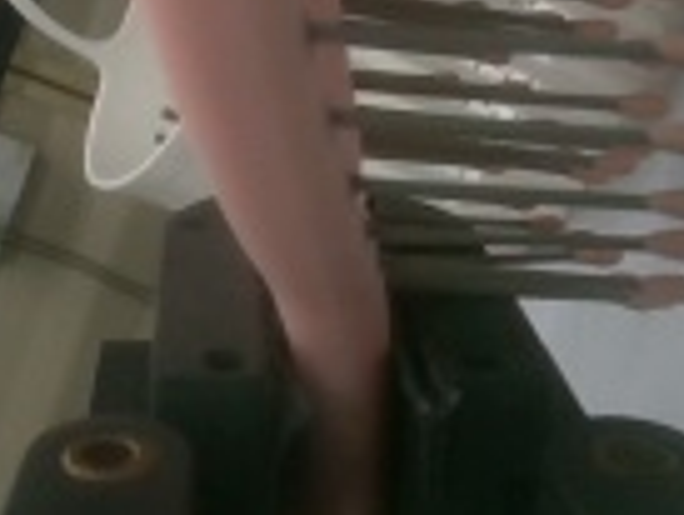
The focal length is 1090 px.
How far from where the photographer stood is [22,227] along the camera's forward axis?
4.656ft

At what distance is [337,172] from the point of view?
0.249 ft

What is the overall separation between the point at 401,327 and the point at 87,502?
0.102 feet

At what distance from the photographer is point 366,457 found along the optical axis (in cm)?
8.6

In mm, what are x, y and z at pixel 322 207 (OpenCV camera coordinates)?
(-2, -4, 76)

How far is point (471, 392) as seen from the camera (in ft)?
0.26

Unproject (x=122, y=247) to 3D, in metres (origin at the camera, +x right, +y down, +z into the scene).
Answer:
(-0.308, -0.014, 1.486)

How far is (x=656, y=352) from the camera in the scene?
0.23m

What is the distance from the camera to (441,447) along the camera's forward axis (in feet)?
0.26

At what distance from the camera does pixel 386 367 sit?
0.283ft

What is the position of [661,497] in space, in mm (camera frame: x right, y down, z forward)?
(20, 15, 71)

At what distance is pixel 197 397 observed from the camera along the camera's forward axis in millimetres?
76

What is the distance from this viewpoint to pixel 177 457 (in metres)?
0.07
